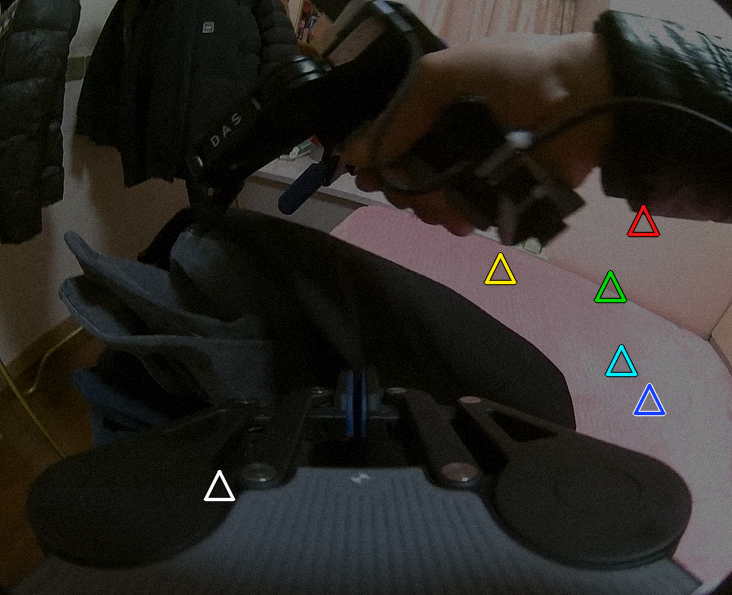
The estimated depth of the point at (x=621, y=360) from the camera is 75 cm.
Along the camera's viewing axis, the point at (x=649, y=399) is 63 cm out.
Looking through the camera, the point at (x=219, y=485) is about 6 cm away.
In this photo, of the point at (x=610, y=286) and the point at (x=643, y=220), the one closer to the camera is the point at (x=643, y=220).
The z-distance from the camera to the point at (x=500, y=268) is 102 cm.
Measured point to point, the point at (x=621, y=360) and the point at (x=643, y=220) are 71 cm apart.
